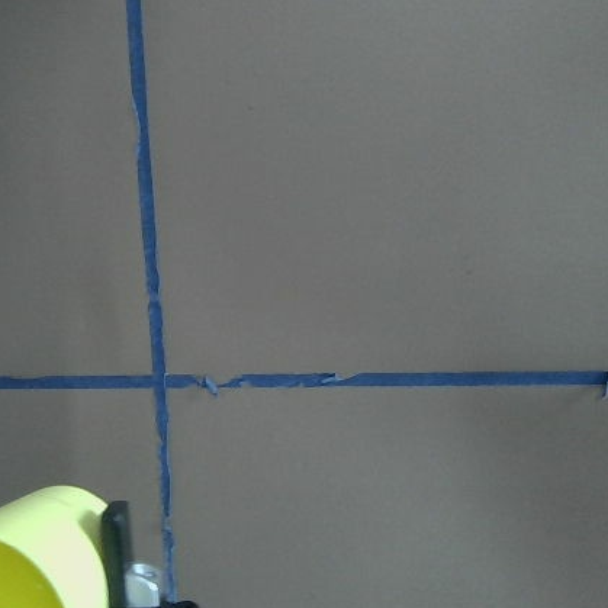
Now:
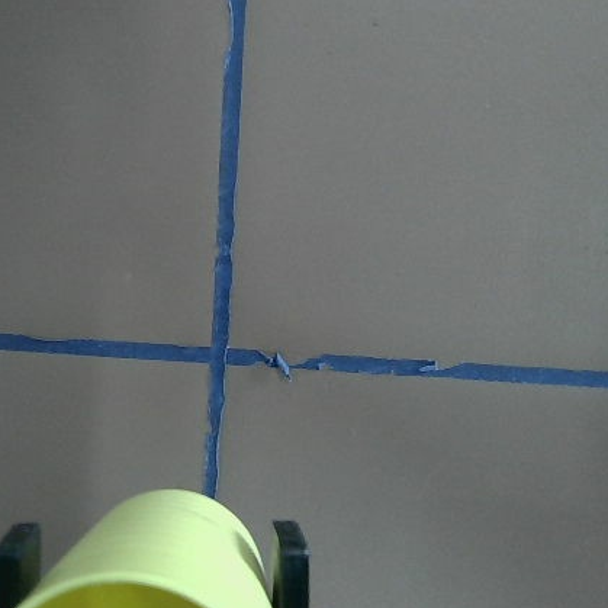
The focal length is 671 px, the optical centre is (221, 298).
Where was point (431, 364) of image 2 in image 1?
[332, 376]
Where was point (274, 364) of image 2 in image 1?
[204, 385]
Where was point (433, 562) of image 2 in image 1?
[356, 541]
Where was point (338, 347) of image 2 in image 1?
[254, 367]
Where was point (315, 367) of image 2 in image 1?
[238, 385]
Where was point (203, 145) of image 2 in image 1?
[128, 217]
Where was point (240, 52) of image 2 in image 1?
[148, 142]
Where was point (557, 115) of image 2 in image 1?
[411, 164]
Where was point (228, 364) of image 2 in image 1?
[168, 388]
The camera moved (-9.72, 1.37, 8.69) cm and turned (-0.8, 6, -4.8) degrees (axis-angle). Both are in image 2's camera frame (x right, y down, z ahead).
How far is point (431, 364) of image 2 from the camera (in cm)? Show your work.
In image 1: (332, 376)
Lens distortion: small
Corrected for the turn = (332, 376) rotated by (0.8, -6, 4.8) degrees = (254, 372)
Parallax in x = 254 - 431 = -177 px
Pixels from centre = 254 - 221 = 33 px
Depth = (focal length * move right - pixels from centre * move ahead) / parallax = (671 * (-9.72) - 33 * 8.69) / (-177) = (-6522.12 - 286.77) / (-177) = -6808.89 / (-177) = 38.5 cm
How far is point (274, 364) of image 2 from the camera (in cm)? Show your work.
In image 1: (204, 385)
Lens distortion: small
Corrected for the turn = (204, 385) rotated by (0.8, -6, 4.8) degrees = (126, 372)
Parallax in x = 126 - 274 = -148 px
Pixels from centre = 126 - 221 = -95 px
Depth = (focal length * move right - pixels from centre * move ahead) / parallax = (671 * (-9.72) - (-95) * 8.69) / (-148) = (-6522.12 - (-825.55)) / (-148) = -5696.57 / (-148) = 38.5 cm
